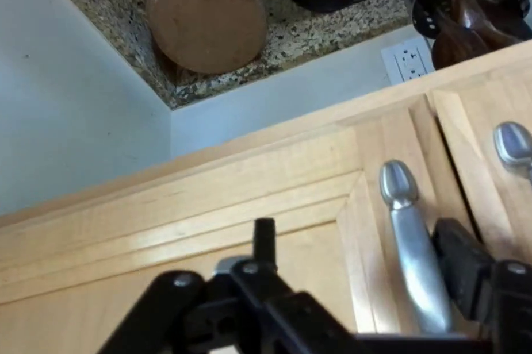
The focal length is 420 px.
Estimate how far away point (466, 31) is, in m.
0.529
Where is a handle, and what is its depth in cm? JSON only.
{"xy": [416, 258], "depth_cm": 16.2}
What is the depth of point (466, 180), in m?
0.183
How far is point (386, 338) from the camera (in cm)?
9.6
